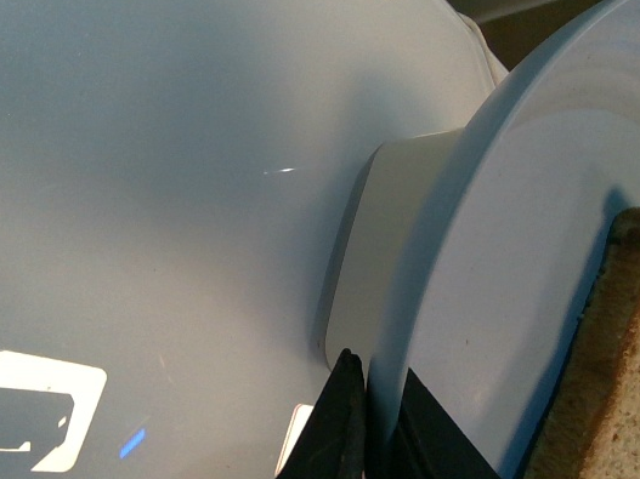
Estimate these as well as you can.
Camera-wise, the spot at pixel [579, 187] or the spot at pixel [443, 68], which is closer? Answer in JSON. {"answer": "spot at pixel [579, 187]"}
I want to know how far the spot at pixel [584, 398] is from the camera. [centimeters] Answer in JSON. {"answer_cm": 13.5}
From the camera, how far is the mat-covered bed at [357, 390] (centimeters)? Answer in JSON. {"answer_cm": null}
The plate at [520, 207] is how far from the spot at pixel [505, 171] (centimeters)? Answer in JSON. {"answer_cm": 1.2}
